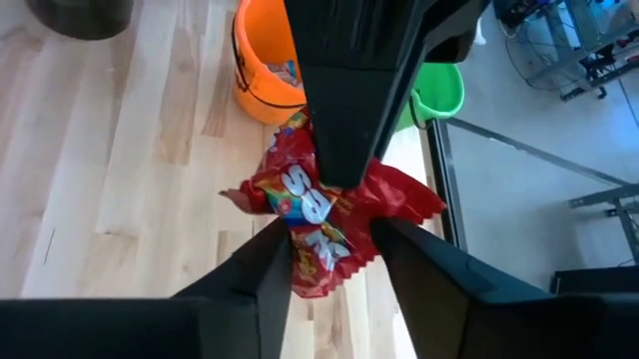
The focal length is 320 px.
Q: What depth does the camera see point x=287, y=62 at?
A: around 51.3 centimeters
Q: For this image, determine the depth of point x=360, y=100.
A: around 9.0 centimeters
Q: Give me the direct distance from point x=452, y=32 to the red wrapped candy at x=318, y=211.
A: around 8.1 centimeters
Q: please estimate depth for the red wrapped candy at x=318, y=211
A: around 10.0 centimeters
Q: Report the depth value at point x=96, y=173.
A: around 36.5 centimeters
